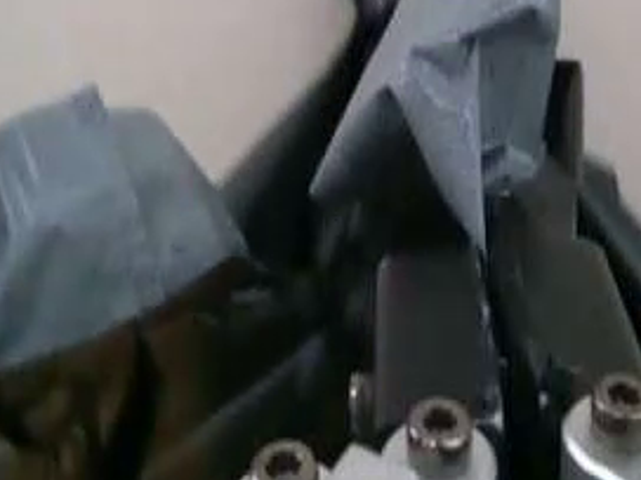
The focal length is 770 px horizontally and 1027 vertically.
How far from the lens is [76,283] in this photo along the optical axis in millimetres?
255

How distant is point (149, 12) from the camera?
54.8cm

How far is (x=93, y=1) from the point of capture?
1.861 ft

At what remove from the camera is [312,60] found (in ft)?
1.641

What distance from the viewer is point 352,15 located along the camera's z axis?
0.480 meters

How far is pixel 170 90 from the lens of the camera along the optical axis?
0.557 meters

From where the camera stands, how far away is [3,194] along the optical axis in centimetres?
25.7

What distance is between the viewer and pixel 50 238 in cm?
25.3

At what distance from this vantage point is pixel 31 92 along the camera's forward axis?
614 millimetres
